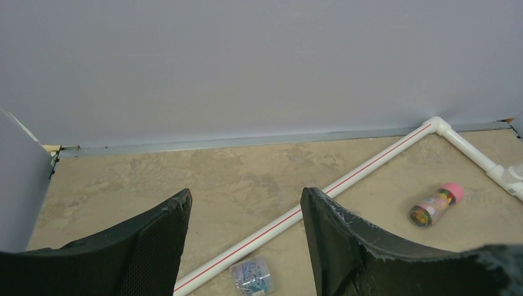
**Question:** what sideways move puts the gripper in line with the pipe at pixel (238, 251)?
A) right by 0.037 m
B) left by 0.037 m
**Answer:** B)

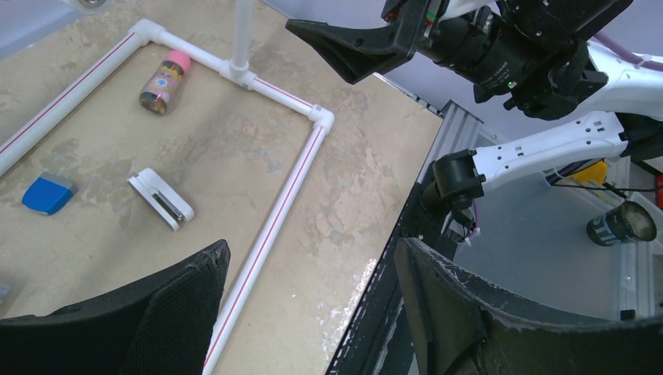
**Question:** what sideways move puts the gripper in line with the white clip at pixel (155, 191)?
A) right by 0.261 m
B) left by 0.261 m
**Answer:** B)

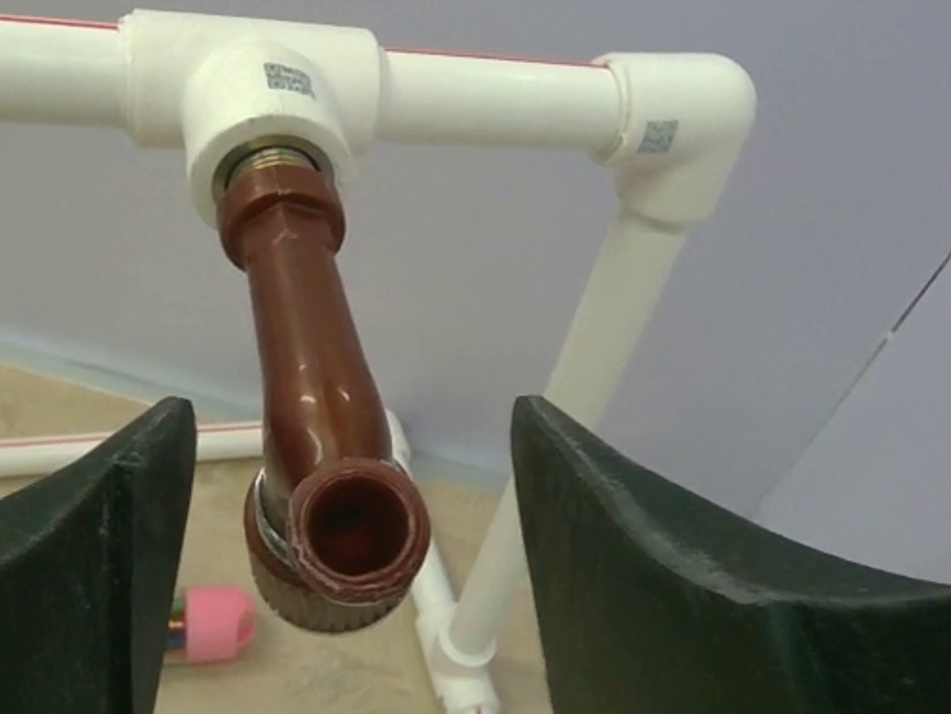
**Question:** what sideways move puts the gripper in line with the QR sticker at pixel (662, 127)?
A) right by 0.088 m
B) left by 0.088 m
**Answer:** A)

